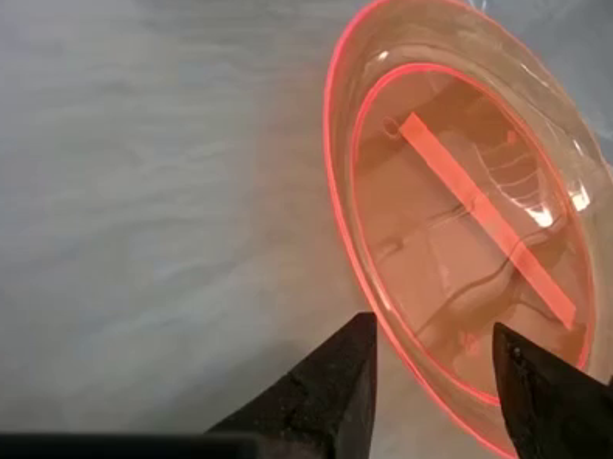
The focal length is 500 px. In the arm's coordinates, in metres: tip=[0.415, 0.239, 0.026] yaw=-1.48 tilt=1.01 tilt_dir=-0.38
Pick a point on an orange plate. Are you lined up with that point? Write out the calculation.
Orange plate: at (484, 258)
Where the gripper would land if it went straight down: (364, 351)
Error right in the picture ≈ 0.049 m
Error up in the picture ≈ 0.041 m
Picture right, in the arm's axes = (cos(yaw), sin(yaw)) = (cos(-1.48), sin(-1.48)) = (0.091, -0.996)
Picture up, in the arm's axes = (-sin(yaw), cos(yaw)) = (0.996, 0.091)
Move = error right · picture right + error up · picture up = 0.049 · (0.091, -0.996) + 0.041 · (0.996, 0.091) = (0.045, -0.045) m
New position = tip + move = (0.415, 0.239) + (0.045, -0.045) = (0.460, 0.194) m
Distance to move = √(0.045² + (-0.045)²) = 0.064 m
Lined up (within 0.02 m)? 0.064 ≥ 0.02, so no
